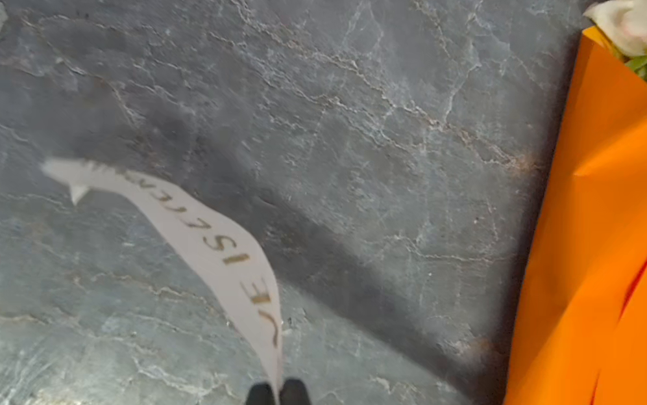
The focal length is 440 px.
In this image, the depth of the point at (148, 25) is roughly 6.6 inches.
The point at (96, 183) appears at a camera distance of 6.5 inches.
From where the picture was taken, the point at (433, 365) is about 9.9 inches away.
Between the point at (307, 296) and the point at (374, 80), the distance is 4.1 inches.
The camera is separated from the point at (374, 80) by 8.7 inches.
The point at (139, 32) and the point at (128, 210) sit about 2.7 inches from each other.
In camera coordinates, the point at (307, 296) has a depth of 8.4 inches.
